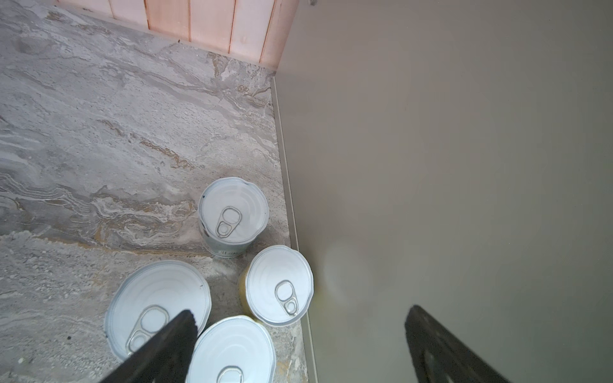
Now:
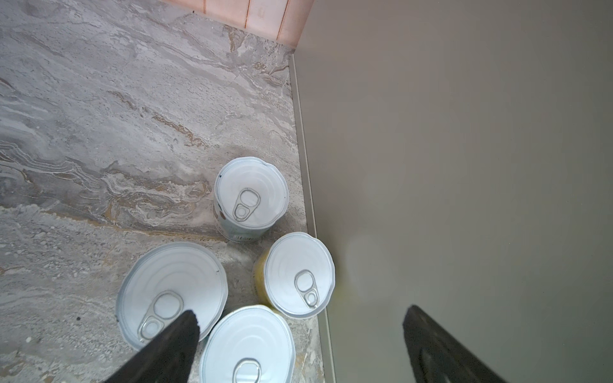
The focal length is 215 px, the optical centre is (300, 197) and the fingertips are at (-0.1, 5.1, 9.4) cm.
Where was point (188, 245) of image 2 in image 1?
[174, 263]
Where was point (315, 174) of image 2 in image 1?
[296, 188]
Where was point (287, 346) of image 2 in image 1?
[269, 353]
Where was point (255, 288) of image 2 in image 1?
[239, 299]
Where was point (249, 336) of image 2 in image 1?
[232, 345]
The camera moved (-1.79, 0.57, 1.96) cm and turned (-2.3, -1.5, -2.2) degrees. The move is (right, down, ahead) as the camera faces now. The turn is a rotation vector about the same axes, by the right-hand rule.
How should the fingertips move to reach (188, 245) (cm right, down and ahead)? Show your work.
Match in image 1: (174, 263)
Lens distortion: small
Corrected for the turn = (174, 263) rotated by (2.3, 1.5, 2.2) degrees = (181, 248)
Parallax in x = 181 - 188 = -7 px, too small to triangulate
Depth ≈ 17.9 cm
Right of the camera ≈ -9.3 cm
Down from the camera ≈ 3.7 cm
From the fingertips = (right, down, depth) - fingertips = (-9.3, 3.7, 17.9) - (-0.1, 5.1, 9.4) = (-9.2, -1.4, 8.5) cm
Between the fingers? no
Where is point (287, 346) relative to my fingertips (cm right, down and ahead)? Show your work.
Match in image 1: (269, 353)
Lens distortion: small
Corrected for the turn = (269, 353) rotated by (2.3, 1.5, 2.2) degrees = (270, 339)
Parallax in x = 270 - 287 = -17 px
Pixels from centre = 270 - 300 = -30 px
Depth = (focal length × move right - pixels from centre × move ahead) / parallax = (215 × (-1.79) - (-30) × 1.96) / (-17) = (-384.85 - (-58.8)) / (-17) = -326.05 / (-17) = 19.2 cm
Right of the camera ≈ -1.1 cm
Down from the camera ≈ 12.4 cm
From the fingertips = (right, down, depth) - fingertips = (-1.1, 12.4, 19.2) - (-0.1, 5.1, 9.4) = (-1.0, 7.3, 9.8) cm
Between the fingers? no
